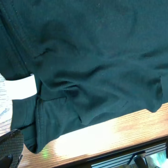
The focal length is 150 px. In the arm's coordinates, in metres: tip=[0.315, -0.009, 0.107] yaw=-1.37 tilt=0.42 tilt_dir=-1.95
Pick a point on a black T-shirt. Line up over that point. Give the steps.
Black T-shirt: pixel (100, 61)
Where the gripper would land: (60, 53)
Gap right in the picture ≈ 0.052 m
Gap up in the picture ≈ -0.021 m
Picture right, in the arm's axes = (cos(yaw), sin(yaw)) = (cos(-1.37), sin(-1.37)) = (0.199, -0.980)
Picture up, in the arm's axes = (-sin(yaw), cos(yaw)) = (0.980, 0.199)
Move = gap right · picture right + gap up · picture up = 0.052 · (0.199, -0.980) + (-0.021) · (0.980, 0.199) = (-0.010, -0.055) m
New position = tip + move = (0.315, -0.009) + (-0.010, -0.055) = (0.305, -0.064) m
Distance to move = √((-0.010)² + (-0.055)²) = 0.056 m
Lined up before moving (within 0.02 m)? 0.056 ≥ 0.02, so no
